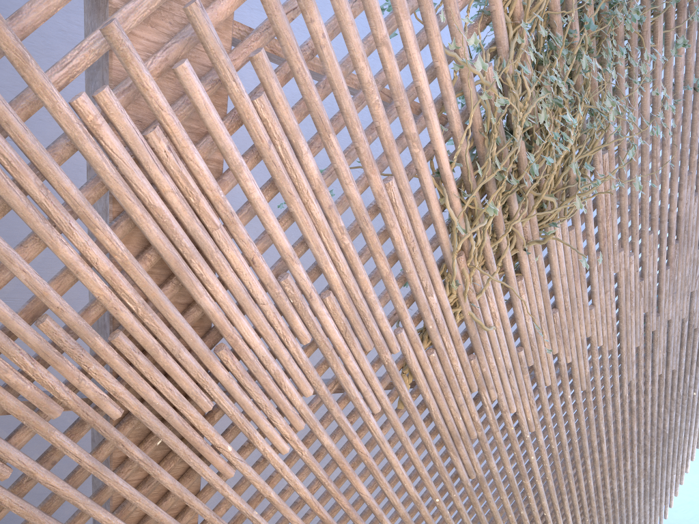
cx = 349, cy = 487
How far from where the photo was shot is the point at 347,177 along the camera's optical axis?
1359 mm

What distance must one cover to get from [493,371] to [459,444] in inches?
12.0

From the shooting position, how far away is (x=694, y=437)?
4487mm

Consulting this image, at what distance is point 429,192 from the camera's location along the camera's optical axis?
1.55 metres

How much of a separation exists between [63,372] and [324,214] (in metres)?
0.73

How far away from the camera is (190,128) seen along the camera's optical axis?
1.17 metres

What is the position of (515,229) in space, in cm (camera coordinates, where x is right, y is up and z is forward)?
(55, 86, 187)

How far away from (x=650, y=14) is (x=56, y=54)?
209cm

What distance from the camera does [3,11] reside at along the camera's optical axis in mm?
1951

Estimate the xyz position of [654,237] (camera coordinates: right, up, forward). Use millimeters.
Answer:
(1398, 1144, 2570)

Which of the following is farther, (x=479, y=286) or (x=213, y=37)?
(x=479, y=286)

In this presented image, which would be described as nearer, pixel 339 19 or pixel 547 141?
pixel 339 19

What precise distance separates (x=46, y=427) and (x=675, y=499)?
699cm

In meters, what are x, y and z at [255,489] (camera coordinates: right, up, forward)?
(-0.58, -0.01, 3.48)

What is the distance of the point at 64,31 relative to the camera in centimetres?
206

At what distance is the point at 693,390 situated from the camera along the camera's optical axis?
3983mm

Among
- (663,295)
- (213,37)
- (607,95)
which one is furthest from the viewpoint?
(663,295)

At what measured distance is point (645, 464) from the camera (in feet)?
12.9

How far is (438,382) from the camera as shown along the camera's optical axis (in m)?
1.96

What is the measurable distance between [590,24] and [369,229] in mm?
892

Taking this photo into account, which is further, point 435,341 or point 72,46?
point 72,46

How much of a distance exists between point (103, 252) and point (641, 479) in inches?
152

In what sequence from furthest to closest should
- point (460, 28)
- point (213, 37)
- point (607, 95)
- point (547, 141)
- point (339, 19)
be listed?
point (607, 95) → point (547, 141) → point (460, 28) → point (339, 19) → point (213, 37)
